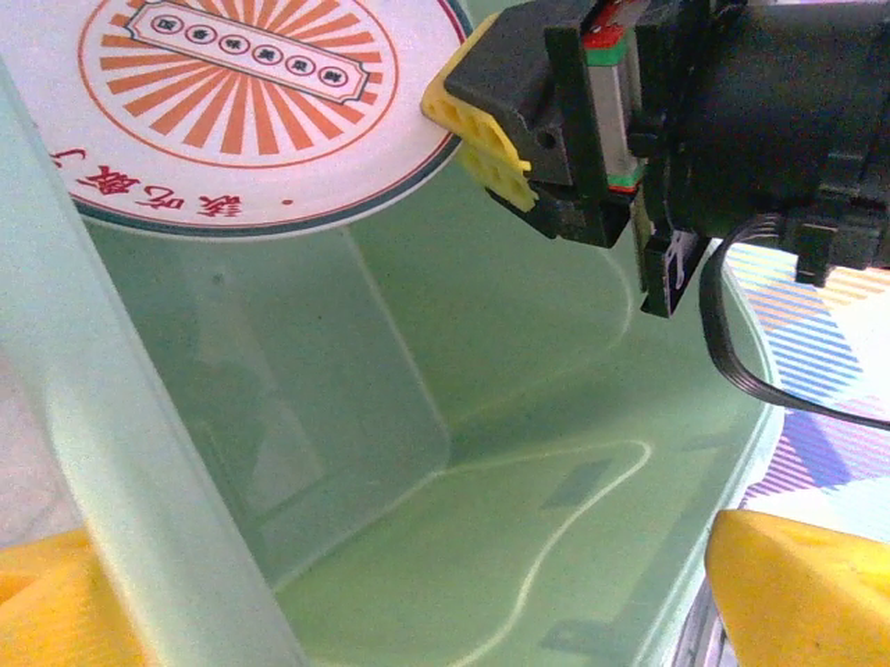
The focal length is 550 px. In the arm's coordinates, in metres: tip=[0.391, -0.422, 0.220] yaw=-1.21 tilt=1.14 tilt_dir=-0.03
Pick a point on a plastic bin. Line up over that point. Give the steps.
Plastic bin: at (406, 437)
Where the gripper would land: (139, 613)
Error right in the image ≈ 0.127 m
Error up in the image ≈ 0.104 m
Image right, in the arm's axes = (cos(yaw), sin(yaw)) = (cos(-1.21), sin(-1.21)) = (0.353, -0.936)
Image up, in the arm's axes = (-sin(yaw), cos(yaw)) = (0.936, 0.353)
Move = error right × image right + error up × image up = 0.127 × (0.353, -0.936) + 0.104 × (0.936, 0.353) = (0.142, -0.082) m
New position = tip + move = (0.391, -0.422) + (0.142, -0.082) = (0.533, -0.504) m
Distance to move = √(0.142² + (-0.082)²) = 0.164 m
Lined up before the move (within 0.02 m)? 0.164 ≥ 0.02, so no
